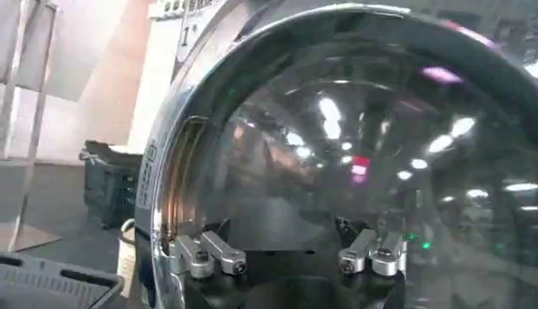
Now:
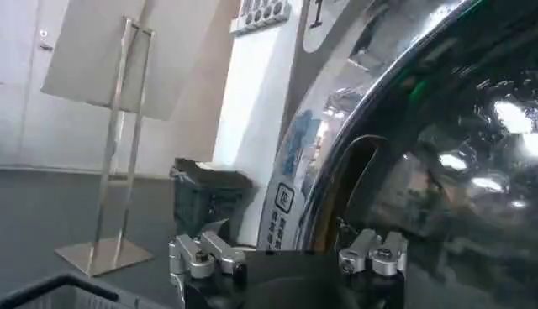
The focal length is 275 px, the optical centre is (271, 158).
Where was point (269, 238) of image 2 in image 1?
[144, 179]
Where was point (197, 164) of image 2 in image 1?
[111, 147]
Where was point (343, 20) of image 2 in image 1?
[196, 45]
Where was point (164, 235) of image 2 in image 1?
[73, 218]
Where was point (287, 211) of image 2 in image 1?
[153, 160]
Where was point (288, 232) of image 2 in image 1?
[153, 172]
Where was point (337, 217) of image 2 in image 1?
[183, 164]
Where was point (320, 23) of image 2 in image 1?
[185, 44]
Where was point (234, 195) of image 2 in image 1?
hidden
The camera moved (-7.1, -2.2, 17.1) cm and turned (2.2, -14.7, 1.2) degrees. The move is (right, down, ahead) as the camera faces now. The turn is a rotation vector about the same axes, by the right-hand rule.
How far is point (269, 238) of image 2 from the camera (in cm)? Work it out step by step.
Same point in image 1: (144, 179)
Lens distortion: small
Corrected for the turn = (144, 179) rotated by (-2.2, 14.7, -1.2) degrees = (222, 189)
Shift in y = 189 - 238 = -49 px
Pixels from centre = 189 - 158 = 31 px
Depth = (focal length * move down - pixels from centre * move ahead) / shift = (275 * (-2.2) - 31 * 17.1) / (-49) = (-605 - 530.1) / (-49) = -1135.1 / (-49) = 23.2 cm
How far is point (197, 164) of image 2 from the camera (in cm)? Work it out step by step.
Same point in image 1: (111, 147)
Lens distortion: small
Corrected for the turn = (111, 147) rotated by (-2.2, 14.7, -1.2) degrees = (195, 161)
Shift in y = 161 - 164 = -3 px, too small to triangulate
Depth ~ 175.9 cm
